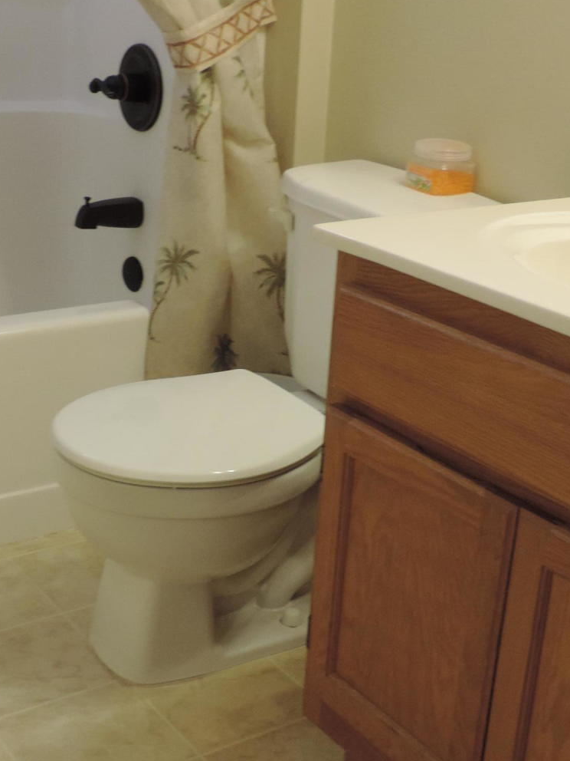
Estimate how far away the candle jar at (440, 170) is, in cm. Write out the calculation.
Edges: (405, 171), (476, 171)
Physical size ≈ 11.3 cm
Size in the image = 476 − 405 = 71 px
Focal length ≈ 1240 px
Distance from the camera = focal length × physical size / size in the image = 1240 × 11.3 / 71 = 197.4 cm
